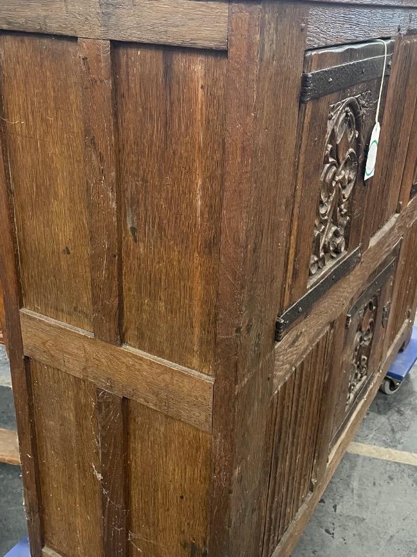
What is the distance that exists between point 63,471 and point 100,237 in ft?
2.23

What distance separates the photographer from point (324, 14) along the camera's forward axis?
1.04 meters

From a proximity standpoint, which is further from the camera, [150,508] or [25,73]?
[150,508]

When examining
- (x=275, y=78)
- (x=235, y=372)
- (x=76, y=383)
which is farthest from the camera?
(x=76, y=383)

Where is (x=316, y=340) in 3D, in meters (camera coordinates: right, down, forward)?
(0.28, 0.16, 1.55)

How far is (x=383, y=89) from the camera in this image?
1590mm

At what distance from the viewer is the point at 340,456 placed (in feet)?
7.15

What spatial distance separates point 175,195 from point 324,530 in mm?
1674

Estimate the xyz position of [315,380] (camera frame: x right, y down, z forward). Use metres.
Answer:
(0.30, 0.28, 1.65)

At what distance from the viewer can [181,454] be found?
1264 millimetres

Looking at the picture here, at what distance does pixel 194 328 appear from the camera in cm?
114

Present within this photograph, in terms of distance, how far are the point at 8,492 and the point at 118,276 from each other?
1.61 metres

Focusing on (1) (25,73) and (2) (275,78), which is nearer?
(2) (275,78)

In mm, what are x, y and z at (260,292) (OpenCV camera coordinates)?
(98, 26, 1103)

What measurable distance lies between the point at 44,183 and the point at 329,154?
0.63 m

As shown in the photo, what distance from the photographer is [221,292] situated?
3.44ft

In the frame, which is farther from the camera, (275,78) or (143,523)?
(143,523)

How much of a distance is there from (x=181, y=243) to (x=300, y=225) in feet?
0.99

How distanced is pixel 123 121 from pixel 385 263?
1373 millimetres

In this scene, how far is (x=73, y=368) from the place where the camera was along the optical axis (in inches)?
53.3

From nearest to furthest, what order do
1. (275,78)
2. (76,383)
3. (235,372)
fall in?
(275,78)
(235,372)
(76,383)

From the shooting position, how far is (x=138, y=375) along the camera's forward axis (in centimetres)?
125

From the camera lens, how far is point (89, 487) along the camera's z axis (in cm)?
148
